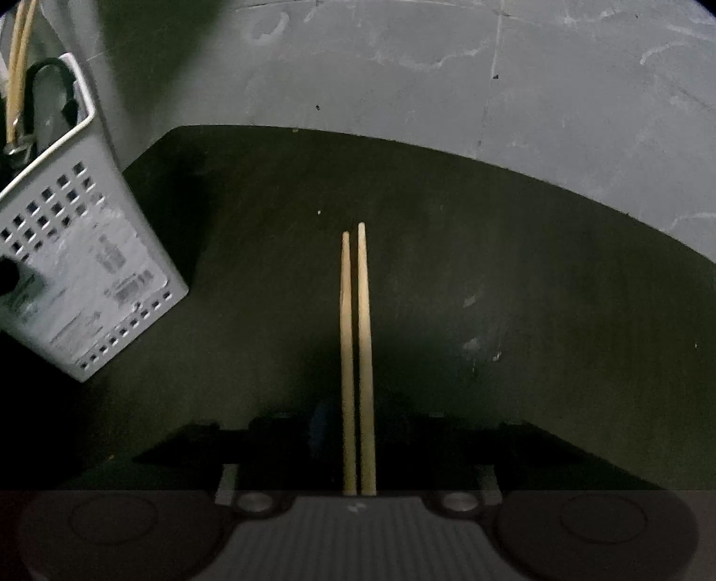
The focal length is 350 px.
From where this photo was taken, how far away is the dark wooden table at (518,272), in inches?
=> approximately 9in
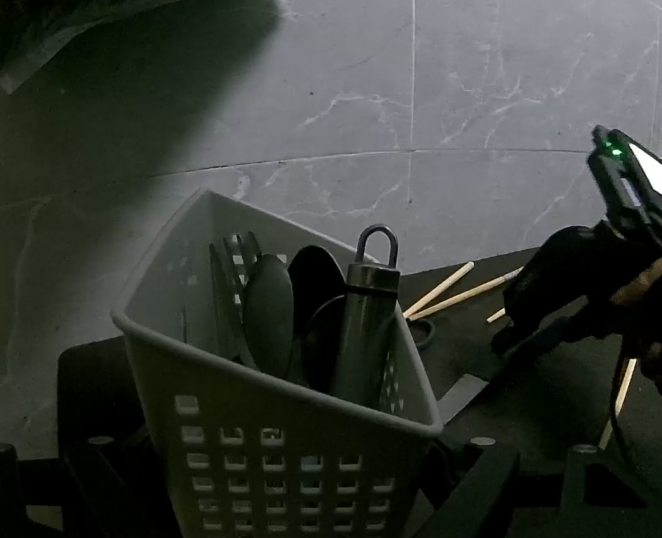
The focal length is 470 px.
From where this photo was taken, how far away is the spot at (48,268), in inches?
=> approximately 14in
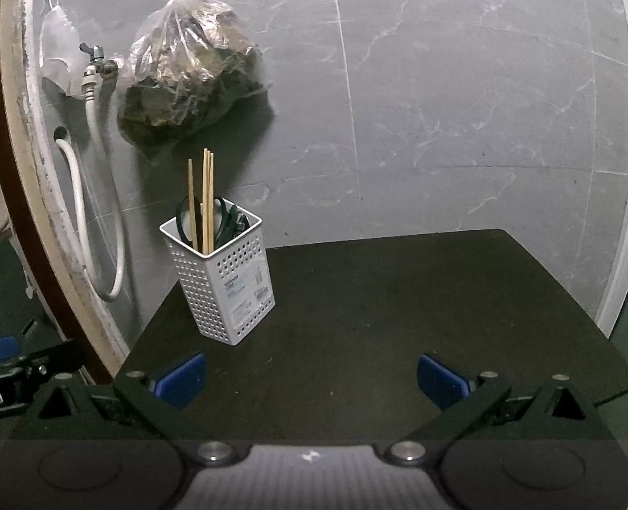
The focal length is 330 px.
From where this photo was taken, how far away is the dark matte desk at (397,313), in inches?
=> approximately 18in
